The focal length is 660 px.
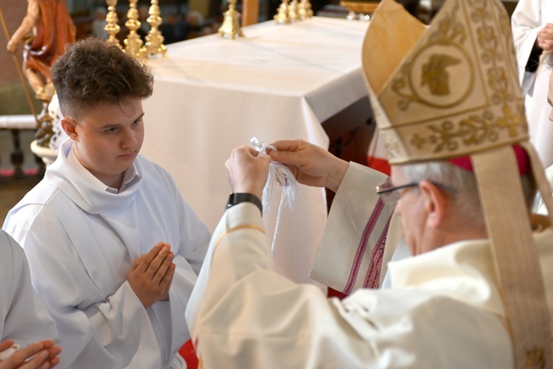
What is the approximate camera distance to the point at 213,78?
3.32 meters

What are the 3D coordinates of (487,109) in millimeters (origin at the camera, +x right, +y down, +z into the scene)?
(408, -145, 1283)

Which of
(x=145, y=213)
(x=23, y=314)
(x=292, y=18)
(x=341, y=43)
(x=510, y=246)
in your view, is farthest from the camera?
(x=292, y=18)

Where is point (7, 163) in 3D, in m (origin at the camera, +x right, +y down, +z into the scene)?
(-2.37, -0.18, 5.86)

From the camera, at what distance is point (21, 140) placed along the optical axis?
5.88 metres

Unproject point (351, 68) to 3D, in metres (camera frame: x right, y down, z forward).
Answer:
(0.42, -0.66, 3.76)

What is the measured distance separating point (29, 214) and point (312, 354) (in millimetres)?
1154

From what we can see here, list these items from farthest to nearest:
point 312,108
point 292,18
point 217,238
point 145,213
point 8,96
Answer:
point 8,96
point 292,18
point 312,108
point 145,213
point 217,238

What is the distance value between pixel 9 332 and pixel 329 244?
38.8 inches

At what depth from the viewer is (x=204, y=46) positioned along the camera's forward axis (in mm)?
4262

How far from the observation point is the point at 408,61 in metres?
1.28

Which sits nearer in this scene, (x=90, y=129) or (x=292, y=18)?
(x=90, y=129)

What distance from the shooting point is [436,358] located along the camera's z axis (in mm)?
1248

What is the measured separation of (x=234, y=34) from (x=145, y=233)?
2.45 metres

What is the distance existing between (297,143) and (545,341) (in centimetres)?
102

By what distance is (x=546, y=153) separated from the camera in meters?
3.98

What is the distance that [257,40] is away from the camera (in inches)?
178

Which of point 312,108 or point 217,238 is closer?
point 217,238

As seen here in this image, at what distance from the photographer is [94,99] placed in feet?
7.12

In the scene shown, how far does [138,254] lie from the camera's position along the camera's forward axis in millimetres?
2287

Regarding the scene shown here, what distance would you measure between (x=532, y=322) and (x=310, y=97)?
200cm

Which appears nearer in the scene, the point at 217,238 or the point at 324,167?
the point at 217,238

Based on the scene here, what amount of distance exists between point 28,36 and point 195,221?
2.80 meters
